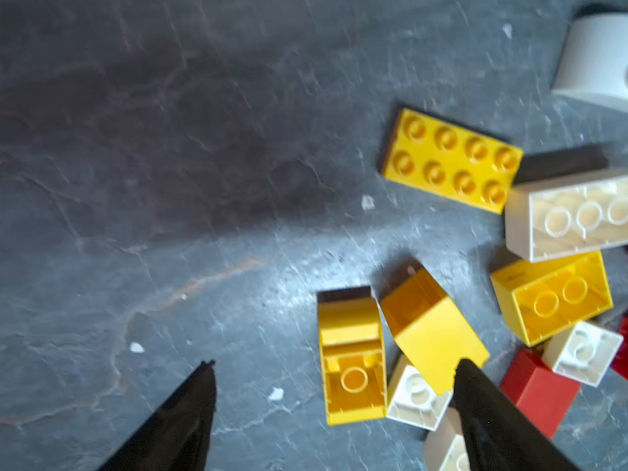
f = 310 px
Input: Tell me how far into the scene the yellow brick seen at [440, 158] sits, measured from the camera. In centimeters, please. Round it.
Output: 15 cm
